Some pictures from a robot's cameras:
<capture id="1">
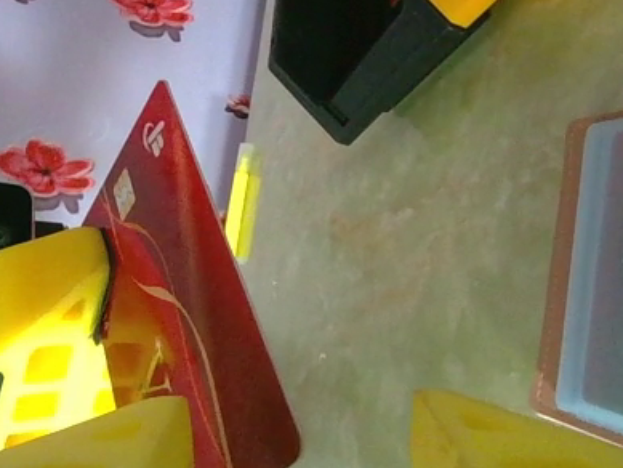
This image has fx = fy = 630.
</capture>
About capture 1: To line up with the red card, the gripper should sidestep left.
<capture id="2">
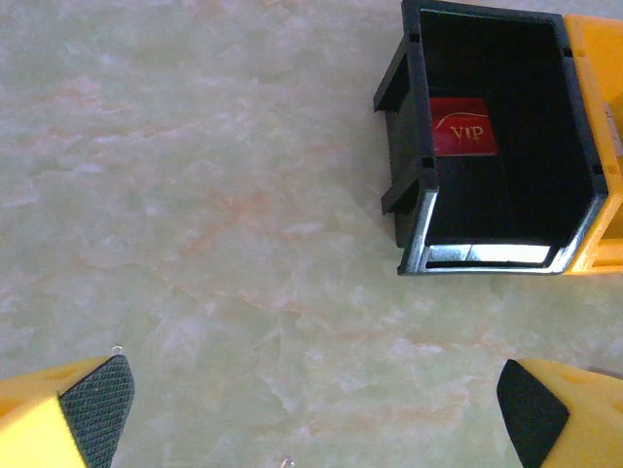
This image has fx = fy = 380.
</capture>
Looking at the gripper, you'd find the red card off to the right in this shot.
